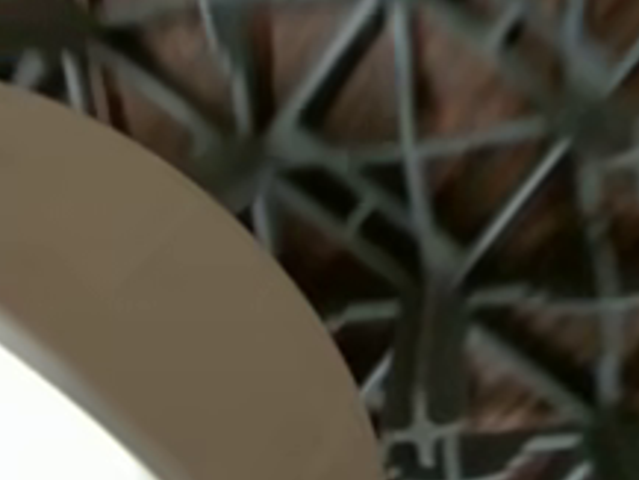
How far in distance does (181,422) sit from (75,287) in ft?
0.04

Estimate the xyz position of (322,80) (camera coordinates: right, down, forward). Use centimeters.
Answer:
(0.1, -3.6, 21.7)

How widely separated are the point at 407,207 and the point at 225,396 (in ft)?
0.47

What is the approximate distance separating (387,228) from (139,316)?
0.480 feet

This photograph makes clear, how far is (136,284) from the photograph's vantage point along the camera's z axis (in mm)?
81

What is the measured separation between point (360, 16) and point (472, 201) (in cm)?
4.9

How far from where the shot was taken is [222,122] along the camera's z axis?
0.730 ft

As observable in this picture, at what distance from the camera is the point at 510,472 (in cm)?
22.5

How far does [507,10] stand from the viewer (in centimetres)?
20.8

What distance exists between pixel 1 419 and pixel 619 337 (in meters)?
0.14

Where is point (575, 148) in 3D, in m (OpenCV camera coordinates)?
(0.058, -0.020, 0.211)

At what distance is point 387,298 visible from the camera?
0.22 metres

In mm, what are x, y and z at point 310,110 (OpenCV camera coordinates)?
(-1, -29, 219)

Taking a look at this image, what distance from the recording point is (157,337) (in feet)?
0.25

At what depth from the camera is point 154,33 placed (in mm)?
222

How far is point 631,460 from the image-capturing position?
20.8 cm

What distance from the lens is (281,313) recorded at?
97mm
